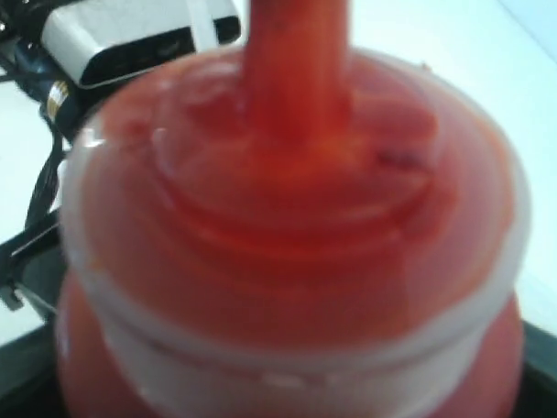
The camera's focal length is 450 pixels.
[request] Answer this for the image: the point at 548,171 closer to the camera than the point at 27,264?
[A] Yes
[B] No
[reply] B
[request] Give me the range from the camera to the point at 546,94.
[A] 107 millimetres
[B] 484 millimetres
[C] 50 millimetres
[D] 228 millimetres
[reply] B
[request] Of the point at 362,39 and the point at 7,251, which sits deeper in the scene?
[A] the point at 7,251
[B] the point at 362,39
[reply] B
